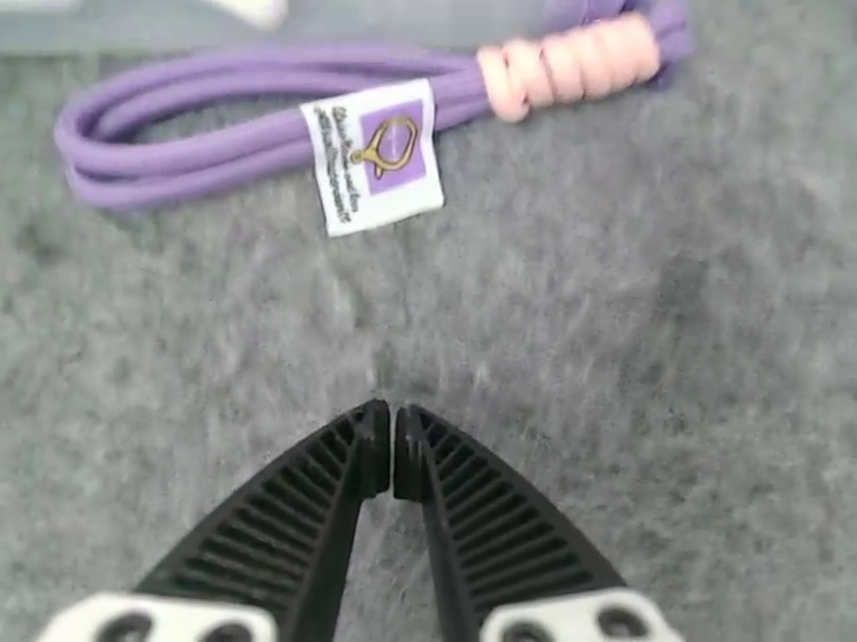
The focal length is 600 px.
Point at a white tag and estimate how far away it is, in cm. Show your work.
Pixel: (372, 147)
Endpoints: (365, 91), (393, 222)
Span in pixels = √((393 - 365)² + (222 - 91)²) = 134 px
Physical span ≈ 3.0 cm
Depth = focal length × physical span / span in pixels = 600 × 3.0 / 134 = 13.4 cm
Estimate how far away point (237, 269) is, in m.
0.14
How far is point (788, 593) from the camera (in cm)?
14.3
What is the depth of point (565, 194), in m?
0.15
